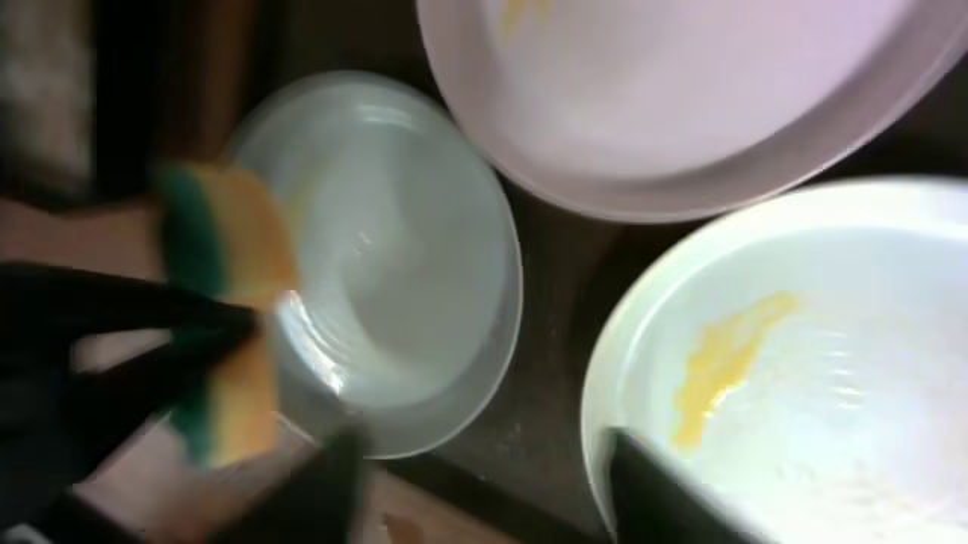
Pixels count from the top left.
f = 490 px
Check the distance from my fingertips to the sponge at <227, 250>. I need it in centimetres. 14.0 cm.
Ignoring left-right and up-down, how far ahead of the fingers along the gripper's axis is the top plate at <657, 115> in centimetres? 13.3 cm.
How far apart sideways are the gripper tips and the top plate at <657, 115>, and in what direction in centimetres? 7.0 cm to the right.
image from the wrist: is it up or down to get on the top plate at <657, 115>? Up.
